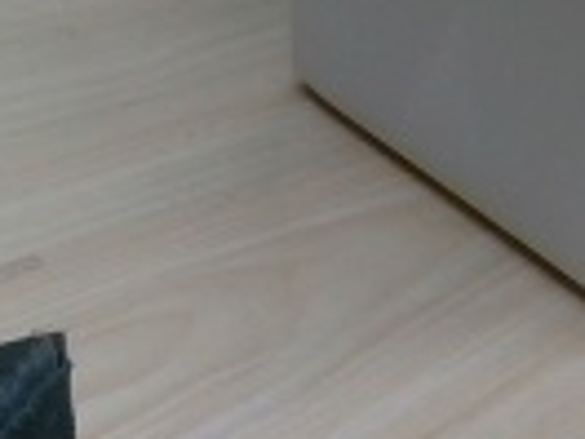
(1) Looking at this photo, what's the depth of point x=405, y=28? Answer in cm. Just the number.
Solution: 26
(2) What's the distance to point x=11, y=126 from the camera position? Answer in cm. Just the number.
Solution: 30
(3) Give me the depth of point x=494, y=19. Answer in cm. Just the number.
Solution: 24
